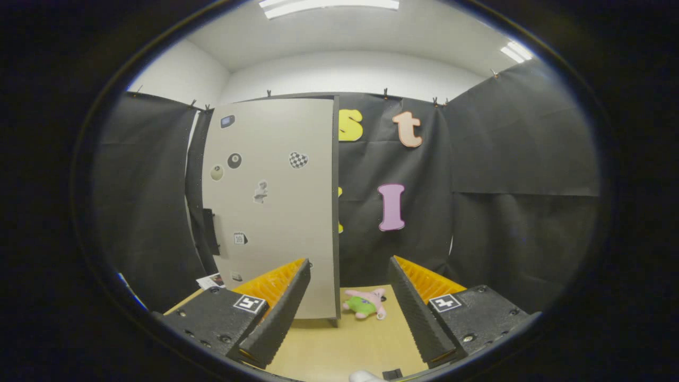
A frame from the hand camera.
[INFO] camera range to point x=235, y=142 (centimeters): 37
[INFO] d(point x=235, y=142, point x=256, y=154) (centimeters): 8
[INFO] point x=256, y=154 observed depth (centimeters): 39
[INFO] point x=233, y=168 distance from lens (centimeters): 37
